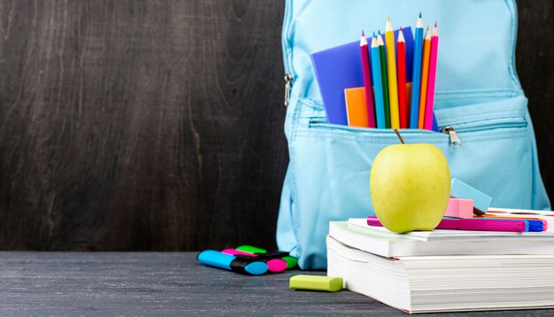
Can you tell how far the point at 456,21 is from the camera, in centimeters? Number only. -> 122.5
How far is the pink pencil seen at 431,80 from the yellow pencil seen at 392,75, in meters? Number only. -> 0.044
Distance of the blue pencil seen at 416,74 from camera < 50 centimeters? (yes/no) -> No
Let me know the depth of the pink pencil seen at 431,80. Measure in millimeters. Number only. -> 1143
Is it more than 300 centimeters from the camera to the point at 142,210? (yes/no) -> No
